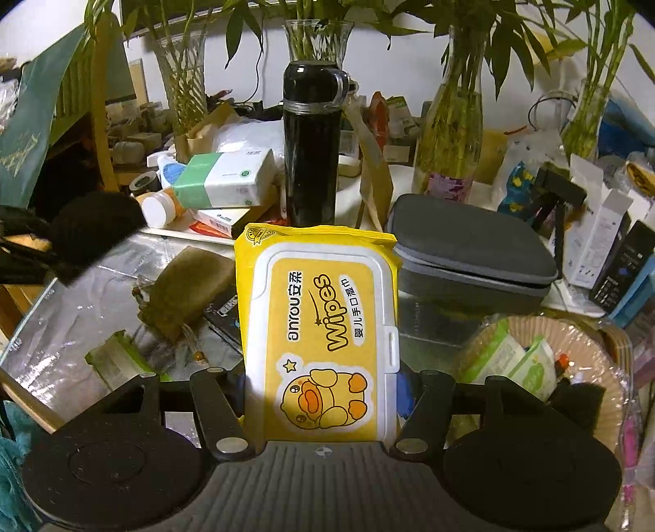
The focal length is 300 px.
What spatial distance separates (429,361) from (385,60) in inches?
33.57

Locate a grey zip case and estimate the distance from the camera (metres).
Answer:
[471,254], 0.295 metres

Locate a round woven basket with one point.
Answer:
[590, 352]

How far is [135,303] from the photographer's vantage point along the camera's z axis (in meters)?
0.348

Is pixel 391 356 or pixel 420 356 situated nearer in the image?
pixel 391 356

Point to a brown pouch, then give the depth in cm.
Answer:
(184,287), 34.4 cm

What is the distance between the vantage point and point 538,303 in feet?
0.944

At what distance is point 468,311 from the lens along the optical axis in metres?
0.325

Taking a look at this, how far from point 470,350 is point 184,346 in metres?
0.308

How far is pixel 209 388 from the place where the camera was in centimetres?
8.2

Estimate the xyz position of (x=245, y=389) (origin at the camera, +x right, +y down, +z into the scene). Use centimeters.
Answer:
(-2.7, 3.6, 10.0)

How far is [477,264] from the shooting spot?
283 mm

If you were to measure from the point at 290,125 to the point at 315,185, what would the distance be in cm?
7.9

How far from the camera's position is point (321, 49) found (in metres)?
0.327

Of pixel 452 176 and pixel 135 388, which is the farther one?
pixel 452 176

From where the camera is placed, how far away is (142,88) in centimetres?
91.1

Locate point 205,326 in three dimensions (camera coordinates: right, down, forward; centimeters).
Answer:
(-13.5, 4.7, 33.2)

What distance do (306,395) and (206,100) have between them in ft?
1.914

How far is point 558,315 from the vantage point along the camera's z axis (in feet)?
1.046

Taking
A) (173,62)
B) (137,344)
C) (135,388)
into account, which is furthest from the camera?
(173,62)
